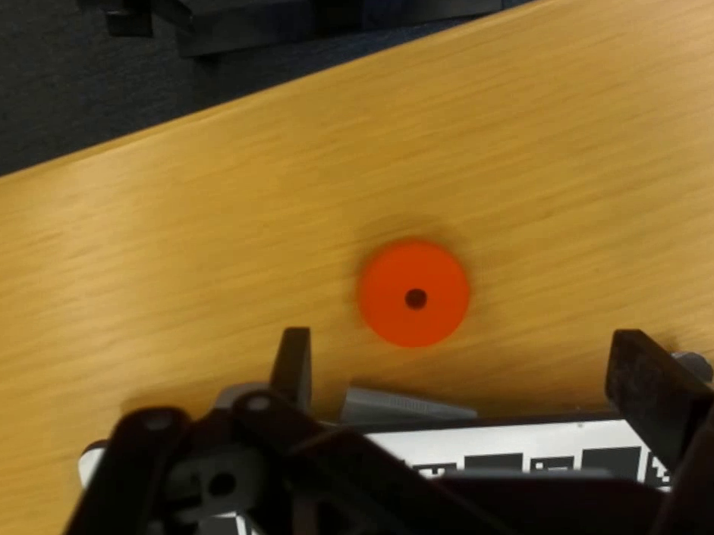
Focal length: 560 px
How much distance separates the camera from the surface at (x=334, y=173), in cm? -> It's about 18.1 centimetres away.
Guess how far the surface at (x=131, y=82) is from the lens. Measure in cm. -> The surface at (x=131, y=82) sits about 112.6 centimetres away.
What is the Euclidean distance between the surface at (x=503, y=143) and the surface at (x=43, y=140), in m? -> Best guess: 1.226 metres.
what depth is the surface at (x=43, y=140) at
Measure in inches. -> Around 45.7 inches.
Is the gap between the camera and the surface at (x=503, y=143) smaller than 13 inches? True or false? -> True
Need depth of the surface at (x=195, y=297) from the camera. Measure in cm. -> About 19.2 centimetres.
